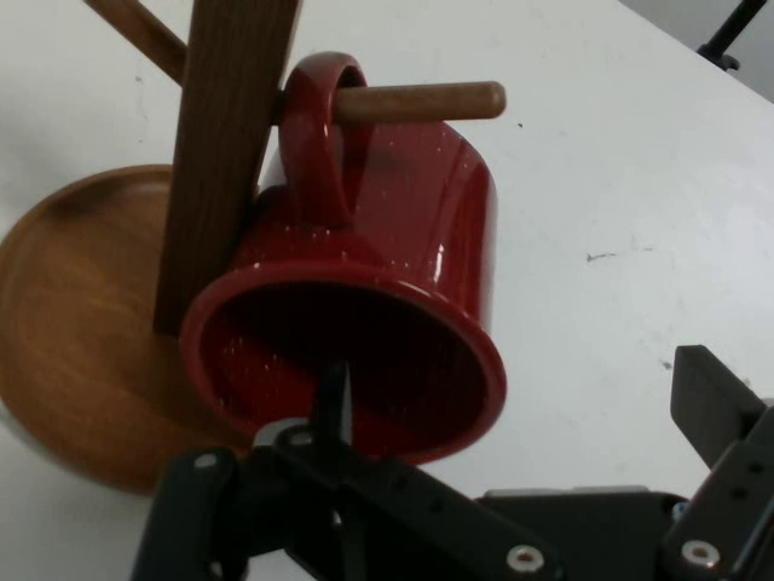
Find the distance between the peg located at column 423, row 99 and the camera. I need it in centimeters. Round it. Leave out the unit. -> 19
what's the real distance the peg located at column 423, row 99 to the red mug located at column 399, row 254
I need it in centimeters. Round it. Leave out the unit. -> 4
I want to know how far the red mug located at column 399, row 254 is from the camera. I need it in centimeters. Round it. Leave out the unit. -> 20
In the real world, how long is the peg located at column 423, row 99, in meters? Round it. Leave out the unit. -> 0.04
